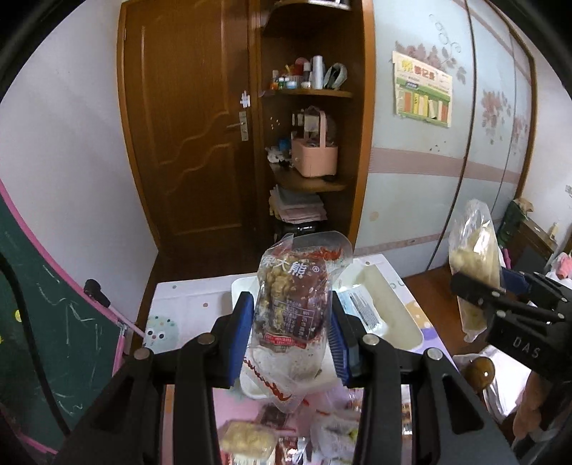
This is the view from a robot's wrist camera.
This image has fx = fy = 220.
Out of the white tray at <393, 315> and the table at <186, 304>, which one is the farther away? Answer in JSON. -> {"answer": "table"}
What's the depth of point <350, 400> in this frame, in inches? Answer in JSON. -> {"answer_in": 12.0}
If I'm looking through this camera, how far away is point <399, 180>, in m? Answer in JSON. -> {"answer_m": 0.920}
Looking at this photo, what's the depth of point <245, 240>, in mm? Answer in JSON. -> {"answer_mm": 1711}
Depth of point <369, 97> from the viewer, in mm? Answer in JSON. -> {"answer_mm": 647}
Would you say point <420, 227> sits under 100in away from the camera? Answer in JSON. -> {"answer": true}
